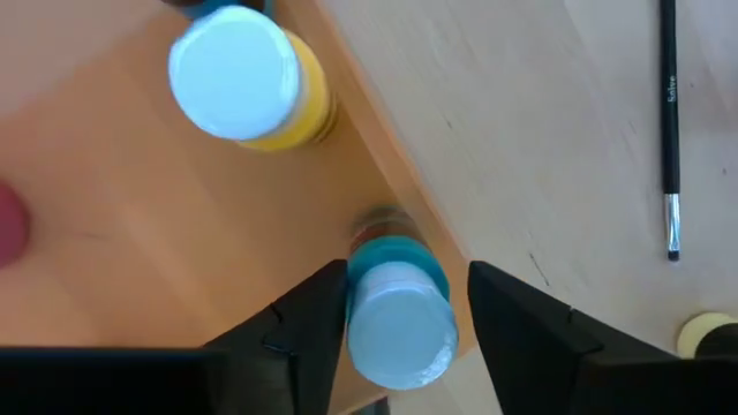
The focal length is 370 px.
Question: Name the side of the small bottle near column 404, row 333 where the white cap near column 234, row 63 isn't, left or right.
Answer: right

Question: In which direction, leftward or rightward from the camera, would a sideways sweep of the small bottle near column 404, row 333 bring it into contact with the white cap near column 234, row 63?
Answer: leftward

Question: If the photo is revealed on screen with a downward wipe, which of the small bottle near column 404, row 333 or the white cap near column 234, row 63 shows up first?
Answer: the white cap

